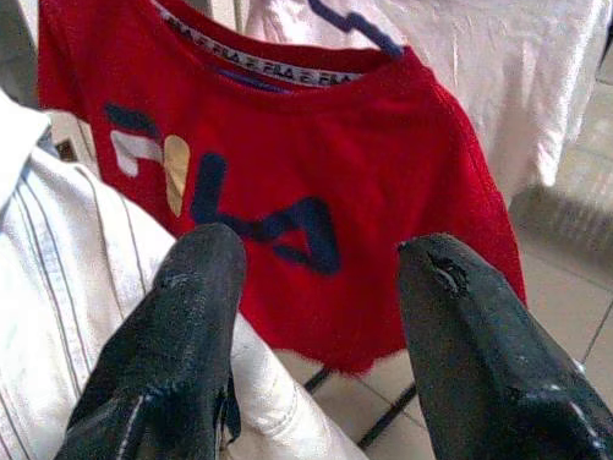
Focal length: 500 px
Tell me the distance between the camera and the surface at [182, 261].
79 mm

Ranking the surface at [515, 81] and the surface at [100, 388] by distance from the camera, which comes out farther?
the surface at [515, 81]

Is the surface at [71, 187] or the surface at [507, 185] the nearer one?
the surface at [71, 187]

